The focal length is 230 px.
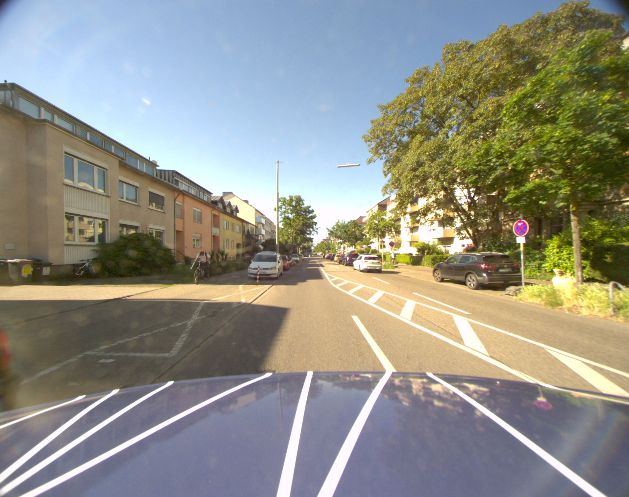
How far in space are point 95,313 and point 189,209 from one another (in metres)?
21.8

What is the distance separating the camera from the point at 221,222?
34.4 m

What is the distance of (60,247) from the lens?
11426mm

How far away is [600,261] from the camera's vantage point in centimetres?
952

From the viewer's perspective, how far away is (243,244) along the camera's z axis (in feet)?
149

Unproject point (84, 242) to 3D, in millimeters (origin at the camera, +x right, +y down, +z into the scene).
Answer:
(-14721, -367, 14643)

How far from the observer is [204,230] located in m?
29.0

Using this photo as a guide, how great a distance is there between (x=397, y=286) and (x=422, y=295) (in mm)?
2482

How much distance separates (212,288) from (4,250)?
921 cm

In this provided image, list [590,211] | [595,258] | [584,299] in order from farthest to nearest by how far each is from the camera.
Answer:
1. [590,211]
2. [595,258]
3. [584,299]

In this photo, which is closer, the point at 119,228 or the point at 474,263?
the point at 474,263

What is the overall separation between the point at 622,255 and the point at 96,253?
24.5 m

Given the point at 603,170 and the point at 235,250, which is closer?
the point at 603,170

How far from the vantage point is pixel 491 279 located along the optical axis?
9.27 metres

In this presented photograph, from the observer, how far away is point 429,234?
35.8 m

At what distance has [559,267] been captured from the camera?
1118 cm

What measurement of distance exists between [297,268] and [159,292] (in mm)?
15735

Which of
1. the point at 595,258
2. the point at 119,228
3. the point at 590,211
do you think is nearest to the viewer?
the point at 595,258

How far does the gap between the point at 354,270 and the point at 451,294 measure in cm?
1199

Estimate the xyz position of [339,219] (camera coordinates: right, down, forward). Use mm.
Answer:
(5995, -6810, 55959)

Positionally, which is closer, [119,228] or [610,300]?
[610,300]

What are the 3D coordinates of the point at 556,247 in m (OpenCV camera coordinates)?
(11.68, -0.04, 11.41)

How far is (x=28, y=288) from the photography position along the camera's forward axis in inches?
376
